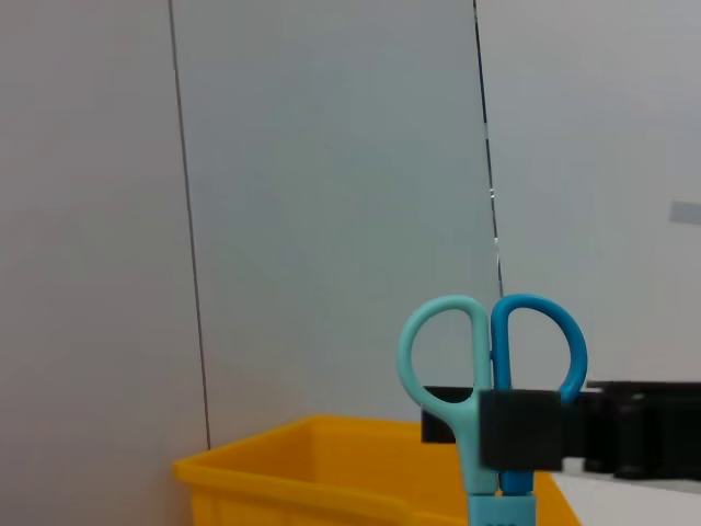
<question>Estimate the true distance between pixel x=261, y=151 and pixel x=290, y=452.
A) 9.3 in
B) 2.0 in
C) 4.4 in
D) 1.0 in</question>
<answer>A)</answer>
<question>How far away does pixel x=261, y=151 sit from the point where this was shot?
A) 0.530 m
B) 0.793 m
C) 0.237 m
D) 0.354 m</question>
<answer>A)</answer>
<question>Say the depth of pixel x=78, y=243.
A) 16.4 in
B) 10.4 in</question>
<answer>A)</answer>
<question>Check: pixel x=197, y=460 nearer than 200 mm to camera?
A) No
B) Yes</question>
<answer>A)</answer>
